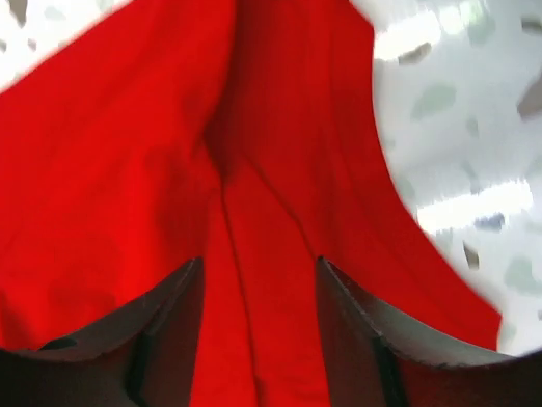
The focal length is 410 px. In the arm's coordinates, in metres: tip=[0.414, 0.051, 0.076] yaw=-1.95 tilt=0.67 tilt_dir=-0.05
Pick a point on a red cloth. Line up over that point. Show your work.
Red cloth: at (204, 125)
Going straight down, the gripper lands at: (290, 224)
Gap right in the image: about -0.041 m
Gap up in the image: about 0.049 m
Image right, in the arm's axes = (cos(yaw), sin(yaw)) = (cos(-1.95), sin(-1.95)) = (-0.370, -0.929)
Image up, in the arm's axes = (-sin(yaw), cos(yaw)) = (0.929, -0.370)
Move = gap right * image right + gap up * image up = -0.041 * (-0.370, -0.929) + 0.049 * (0.929, -0.370) = (0.061, 0.020) m
Goal = tip + move = (0.414, 0.051) + (0.061, 0.020) = (0.475, 0.071) m
Distance to move = sqrt(0.061^2 + 0.020^2) = 0.064 m
Lined up to begin with (within 0.02 m)? 0.064 >= 0.02, so no
